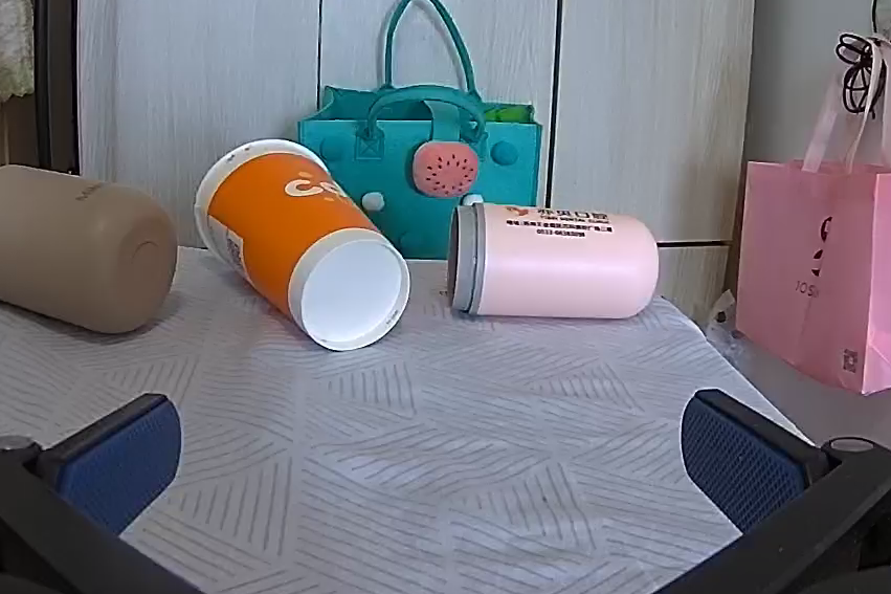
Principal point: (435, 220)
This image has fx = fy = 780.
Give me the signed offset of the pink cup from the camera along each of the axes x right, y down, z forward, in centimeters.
(4.6, 2.0, 41.6)
